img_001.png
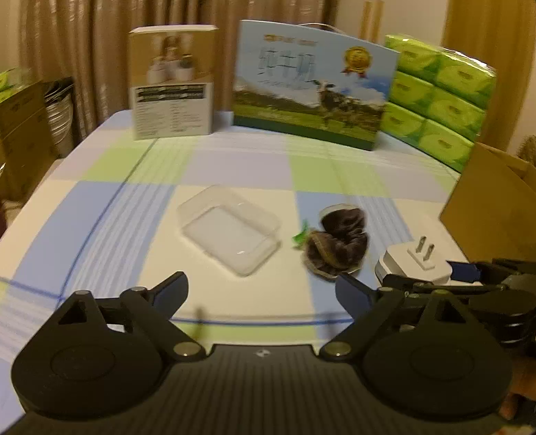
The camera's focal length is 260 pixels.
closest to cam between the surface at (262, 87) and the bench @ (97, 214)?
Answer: The bench @ (97, 214).
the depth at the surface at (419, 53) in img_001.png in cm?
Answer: 40.1cm.
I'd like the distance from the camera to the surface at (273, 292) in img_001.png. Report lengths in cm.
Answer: 21.0cm.
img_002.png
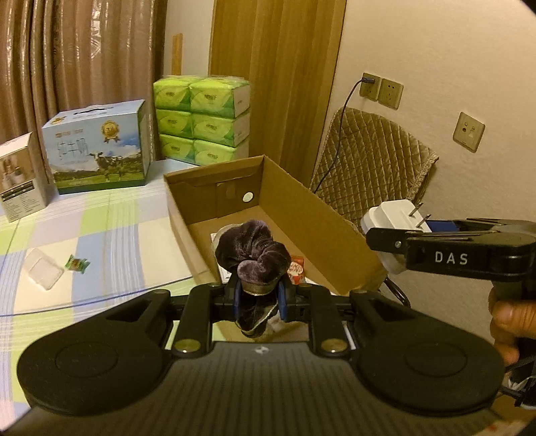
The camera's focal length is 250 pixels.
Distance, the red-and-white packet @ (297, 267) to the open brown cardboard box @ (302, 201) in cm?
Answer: 12.7cm.
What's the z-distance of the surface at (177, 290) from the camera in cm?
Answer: 38.9cm.
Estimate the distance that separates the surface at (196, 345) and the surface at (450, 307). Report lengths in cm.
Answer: 94.0cm.
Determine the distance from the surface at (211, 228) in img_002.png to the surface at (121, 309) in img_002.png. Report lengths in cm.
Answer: 43.9cm.
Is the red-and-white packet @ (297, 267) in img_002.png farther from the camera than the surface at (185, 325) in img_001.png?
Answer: Yes.
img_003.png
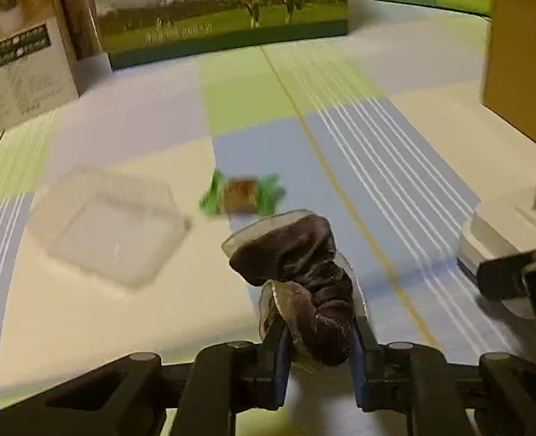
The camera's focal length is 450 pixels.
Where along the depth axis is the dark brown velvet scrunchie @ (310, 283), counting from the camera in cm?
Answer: 14.7cm.
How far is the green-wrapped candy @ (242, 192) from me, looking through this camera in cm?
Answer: 26.2cm.
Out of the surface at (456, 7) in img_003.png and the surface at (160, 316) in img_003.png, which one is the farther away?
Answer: The surface at (456, 7) in img_003.png.
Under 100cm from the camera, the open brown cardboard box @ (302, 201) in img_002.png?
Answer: Yes.
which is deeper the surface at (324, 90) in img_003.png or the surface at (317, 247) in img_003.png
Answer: The surface at (324, 90) in img_003.png.
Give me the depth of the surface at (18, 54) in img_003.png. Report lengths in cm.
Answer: 37.0cm.
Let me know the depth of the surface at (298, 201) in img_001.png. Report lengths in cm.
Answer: 30.9cm.
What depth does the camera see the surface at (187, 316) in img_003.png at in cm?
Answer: 21.6cm.
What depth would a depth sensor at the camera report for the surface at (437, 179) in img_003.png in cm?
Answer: 26.8cm.
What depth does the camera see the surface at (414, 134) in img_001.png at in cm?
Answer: 51.1cm.
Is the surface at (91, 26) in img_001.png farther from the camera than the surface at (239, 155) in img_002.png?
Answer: Yes.
